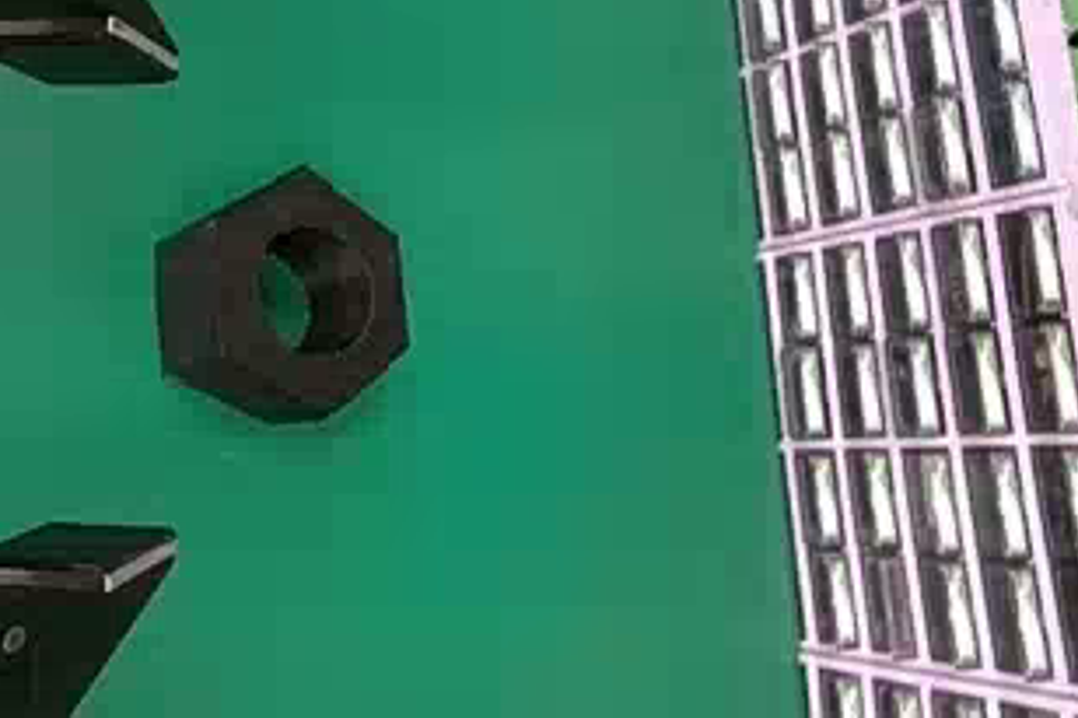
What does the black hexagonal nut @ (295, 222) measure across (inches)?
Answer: 4.0 inches
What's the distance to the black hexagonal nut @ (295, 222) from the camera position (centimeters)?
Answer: 28.6 centimeters
